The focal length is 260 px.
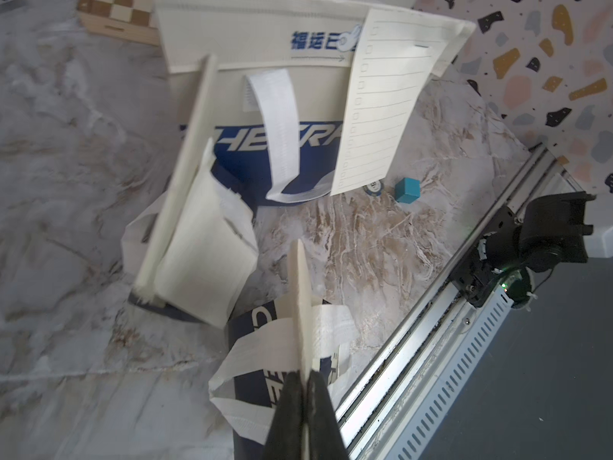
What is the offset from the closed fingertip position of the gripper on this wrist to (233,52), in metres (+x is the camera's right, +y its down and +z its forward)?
(-0.041, -0.145, 0.052)

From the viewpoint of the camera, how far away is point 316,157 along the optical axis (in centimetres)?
25.7

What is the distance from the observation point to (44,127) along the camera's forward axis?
34.7 centimetres

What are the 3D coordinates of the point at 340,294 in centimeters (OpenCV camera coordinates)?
(5.0, 9.2, 38.2)

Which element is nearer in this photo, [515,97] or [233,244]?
[233,244]

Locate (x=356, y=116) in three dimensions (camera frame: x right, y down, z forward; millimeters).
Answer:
(37, -79, 195)

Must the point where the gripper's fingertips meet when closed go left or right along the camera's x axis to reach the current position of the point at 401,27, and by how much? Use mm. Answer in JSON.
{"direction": "right", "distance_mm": 58}

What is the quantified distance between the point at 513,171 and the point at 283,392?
25.73 inches

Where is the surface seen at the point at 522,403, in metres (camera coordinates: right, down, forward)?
(0.348, 0.262, 0.406)

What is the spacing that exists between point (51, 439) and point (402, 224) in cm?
51.6

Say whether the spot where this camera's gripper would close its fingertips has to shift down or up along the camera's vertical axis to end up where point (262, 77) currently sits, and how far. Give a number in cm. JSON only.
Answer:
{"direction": "up", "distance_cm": 14.0}

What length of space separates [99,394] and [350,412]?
30.5 cm

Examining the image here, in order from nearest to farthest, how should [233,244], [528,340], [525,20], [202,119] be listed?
[202,119] → [233,244] → [528,340] → [525,20]

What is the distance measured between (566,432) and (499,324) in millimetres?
187

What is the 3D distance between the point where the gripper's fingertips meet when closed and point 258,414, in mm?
65

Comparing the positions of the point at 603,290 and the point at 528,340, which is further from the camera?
the point at 603,290

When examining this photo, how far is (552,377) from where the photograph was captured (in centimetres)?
43.1

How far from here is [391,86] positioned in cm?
19.0

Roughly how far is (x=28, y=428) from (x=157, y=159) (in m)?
0.32

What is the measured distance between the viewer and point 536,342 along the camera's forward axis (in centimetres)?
44.2

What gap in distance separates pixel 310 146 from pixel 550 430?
564 mm

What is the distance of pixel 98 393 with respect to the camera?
0.28 meters

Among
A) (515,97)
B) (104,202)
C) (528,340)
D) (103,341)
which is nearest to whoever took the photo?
(103,341)

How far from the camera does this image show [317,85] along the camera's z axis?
0.18m

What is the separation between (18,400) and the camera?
26.8cm

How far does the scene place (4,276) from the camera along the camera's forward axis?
11.58 inches
